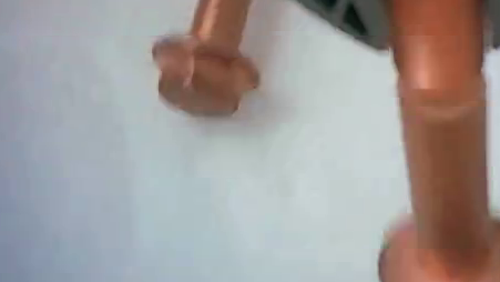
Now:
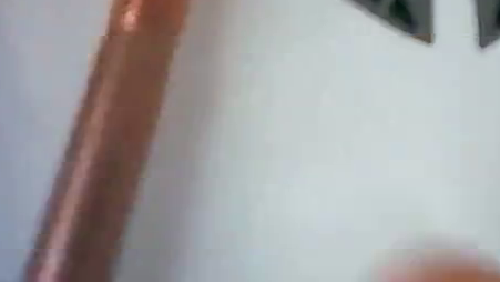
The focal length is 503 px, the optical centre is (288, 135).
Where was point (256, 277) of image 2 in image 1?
out of view
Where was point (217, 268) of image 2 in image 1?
out of view
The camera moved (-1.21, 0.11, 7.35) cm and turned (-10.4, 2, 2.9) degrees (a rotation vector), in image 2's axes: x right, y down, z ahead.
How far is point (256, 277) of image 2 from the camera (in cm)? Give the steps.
In image 1: out of view, so can't triangulate
Depth by eye ≈ 17.6 cm
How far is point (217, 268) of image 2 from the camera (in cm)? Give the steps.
In image 1: out of view, so can't triangulate
Depth by eye ≈ 17.4 cm
